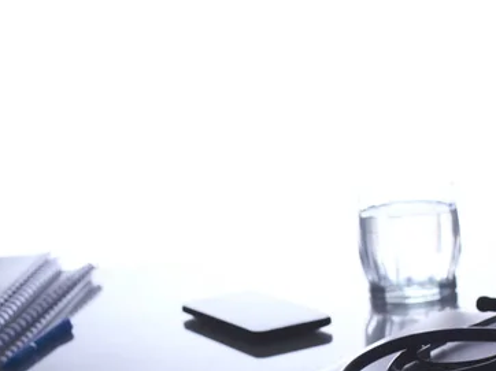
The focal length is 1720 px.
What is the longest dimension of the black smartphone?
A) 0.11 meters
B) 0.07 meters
A) 0.11 meters

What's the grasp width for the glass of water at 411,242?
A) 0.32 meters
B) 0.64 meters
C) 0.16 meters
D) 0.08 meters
D) 0.08 meters

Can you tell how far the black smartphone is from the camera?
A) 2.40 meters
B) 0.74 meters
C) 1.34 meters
C) 1.34 meters

